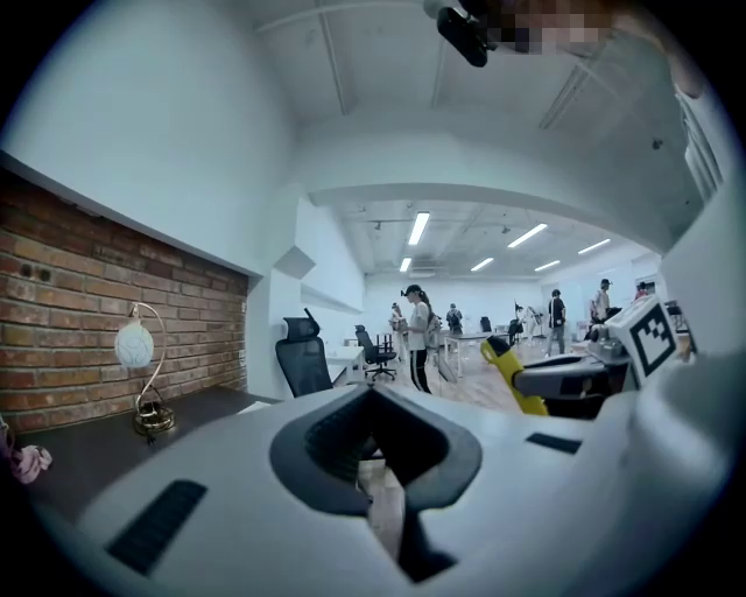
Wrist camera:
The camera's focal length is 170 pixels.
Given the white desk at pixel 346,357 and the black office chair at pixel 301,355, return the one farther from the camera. The white desk is the more distant one.
